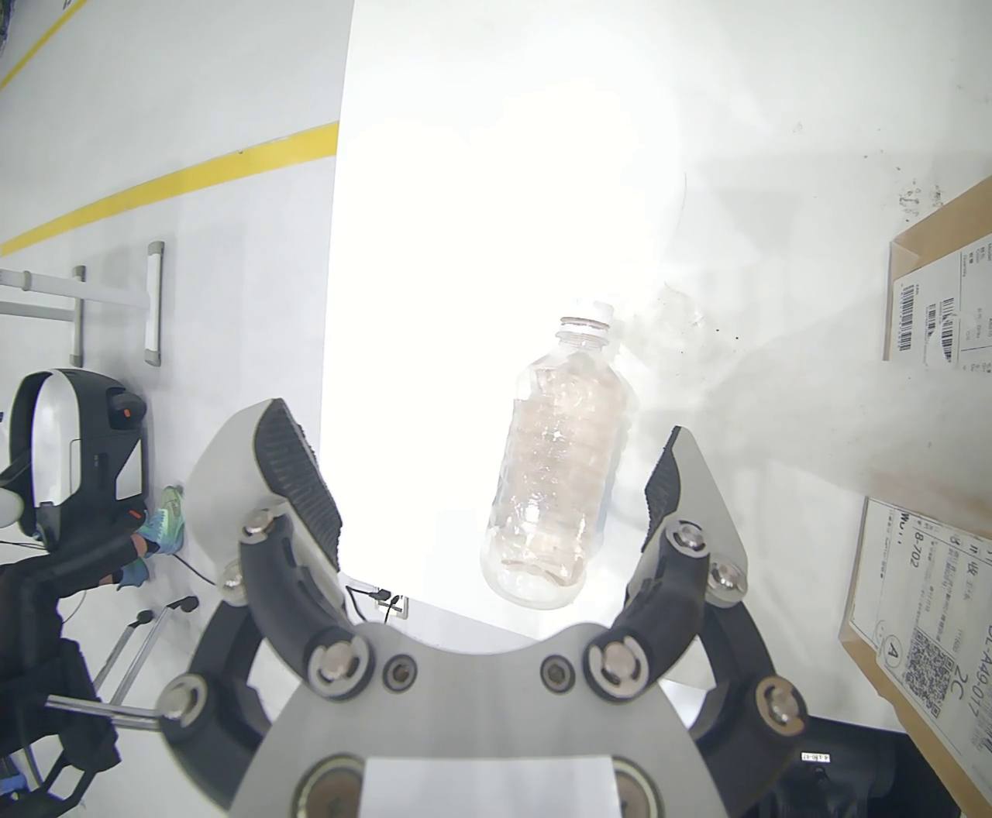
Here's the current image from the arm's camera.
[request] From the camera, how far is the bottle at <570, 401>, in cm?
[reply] Close to 20.9 centimetres.
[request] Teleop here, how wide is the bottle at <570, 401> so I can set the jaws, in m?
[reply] The bottle at <570, 401>: about 0.062 metres.
